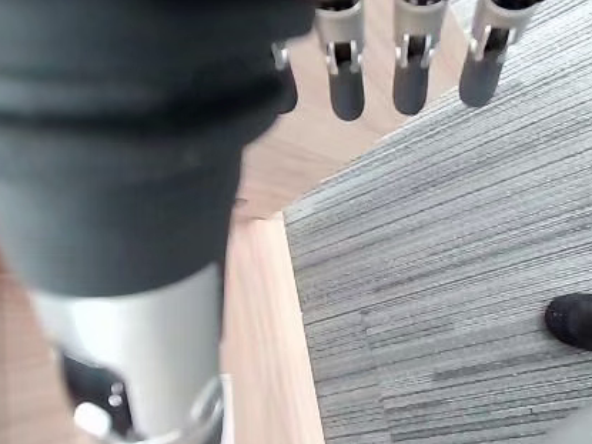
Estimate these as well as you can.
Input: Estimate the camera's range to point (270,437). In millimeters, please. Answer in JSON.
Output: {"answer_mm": 632}
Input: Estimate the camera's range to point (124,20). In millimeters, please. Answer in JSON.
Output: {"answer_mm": 50}
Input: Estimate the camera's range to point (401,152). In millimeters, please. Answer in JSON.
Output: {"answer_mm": 689}
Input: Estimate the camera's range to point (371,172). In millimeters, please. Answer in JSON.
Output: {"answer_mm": 711}
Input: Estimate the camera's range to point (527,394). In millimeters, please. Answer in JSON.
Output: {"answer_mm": 523}
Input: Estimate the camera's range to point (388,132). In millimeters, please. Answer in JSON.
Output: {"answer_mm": 672}
